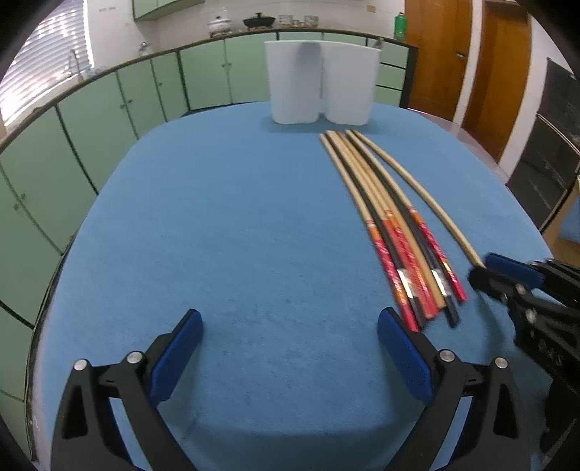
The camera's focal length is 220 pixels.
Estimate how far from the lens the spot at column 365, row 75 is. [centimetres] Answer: 21.3 centimetres
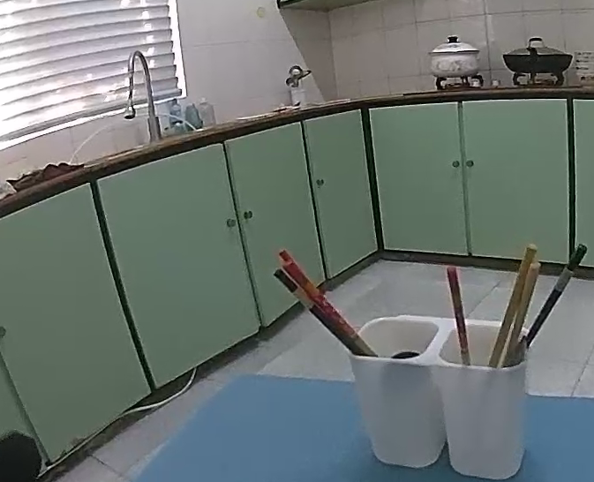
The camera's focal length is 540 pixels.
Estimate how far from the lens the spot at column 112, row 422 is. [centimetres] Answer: 160.2 centimetres
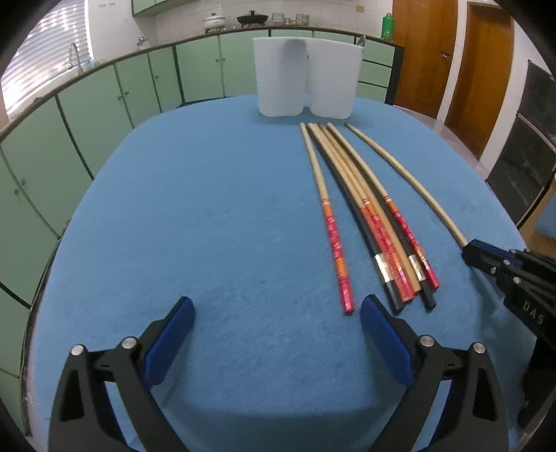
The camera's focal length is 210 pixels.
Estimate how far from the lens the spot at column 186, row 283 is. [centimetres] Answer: 12.5 centimetres
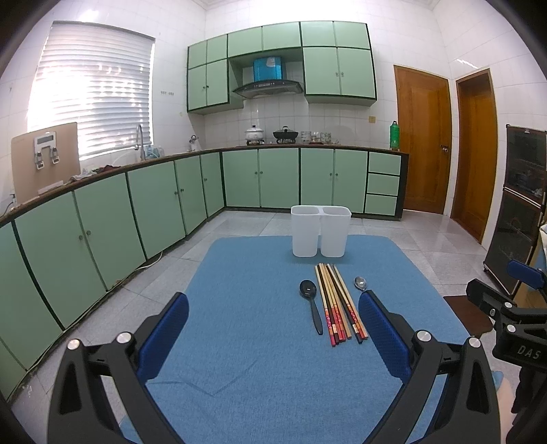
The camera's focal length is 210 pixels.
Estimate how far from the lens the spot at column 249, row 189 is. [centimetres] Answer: 246.4 centimetres
